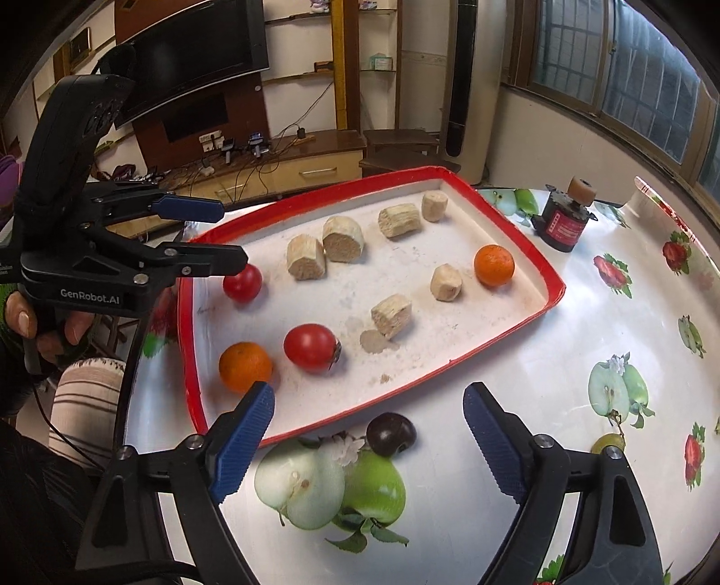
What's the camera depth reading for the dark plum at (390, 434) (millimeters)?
Depth: 143 mm.

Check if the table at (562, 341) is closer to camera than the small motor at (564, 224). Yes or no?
Yes

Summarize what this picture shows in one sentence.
A red-rimmed white tray holding tomatoes, small orange fruits and pale cut chunks sits on a fruit-patterned table, with black gripper jaws reaching in from the edges.

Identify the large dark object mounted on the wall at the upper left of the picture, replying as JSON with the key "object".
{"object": "television"}

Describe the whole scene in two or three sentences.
The view is of an indoor room with a glossy white table printed with apples and strawberries, on which a tray of produce has been set. Black gripper jaws with blue pads frame the bottom of the view, and another gripper is held by a person at the left. Behind the table are a television, a long cabinet with cables on it, and barred windows at the right.

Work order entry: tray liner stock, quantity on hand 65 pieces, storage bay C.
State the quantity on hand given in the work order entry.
The quantity on hand is 65 pieces.

